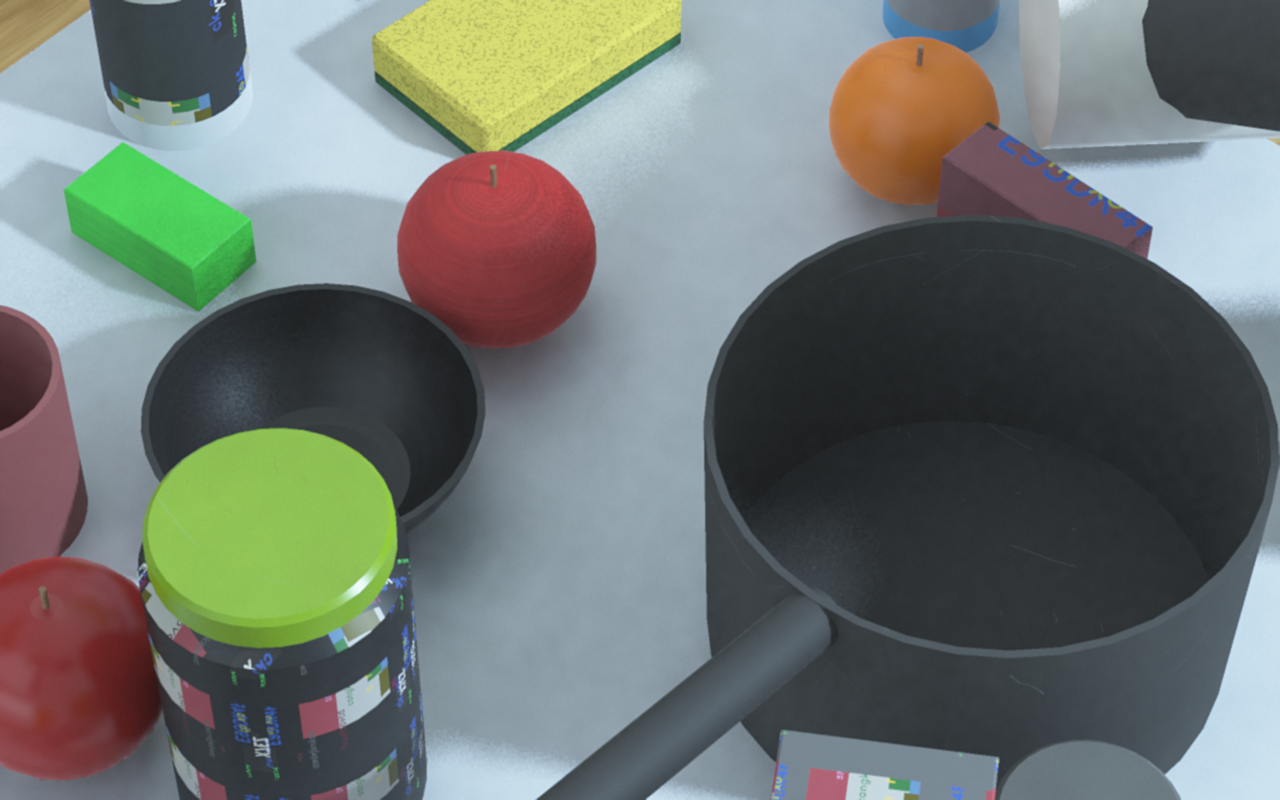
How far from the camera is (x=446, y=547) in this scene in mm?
1274

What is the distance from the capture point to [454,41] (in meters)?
1.414

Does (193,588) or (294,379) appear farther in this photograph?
(294,379)

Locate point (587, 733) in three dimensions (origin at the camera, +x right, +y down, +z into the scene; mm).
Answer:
(-19, 122, 1219)

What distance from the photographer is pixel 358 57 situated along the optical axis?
144.6 centimetres

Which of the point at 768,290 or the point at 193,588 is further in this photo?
the point at 768,290

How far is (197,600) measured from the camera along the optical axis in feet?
3.501

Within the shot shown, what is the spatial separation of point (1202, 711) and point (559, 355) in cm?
30.0

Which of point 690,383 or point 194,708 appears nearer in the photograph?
point 194,708

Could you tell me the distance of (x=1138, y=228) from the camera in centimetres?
128.4

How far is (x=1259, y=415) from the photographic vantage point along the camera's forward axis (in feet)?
3.861

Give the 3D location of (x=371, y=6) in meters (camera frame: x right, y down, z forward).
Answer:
(-0.118, -0.173, 1.467)

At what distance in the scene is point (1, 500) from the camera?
4.031 ft

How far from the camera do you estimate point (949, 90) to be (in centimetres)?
134.6

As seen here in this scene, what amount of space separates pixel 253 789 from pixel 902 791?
0.271 metres

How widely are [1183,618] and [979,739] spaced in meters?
0.082

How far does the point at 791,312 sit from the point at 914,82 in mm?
165
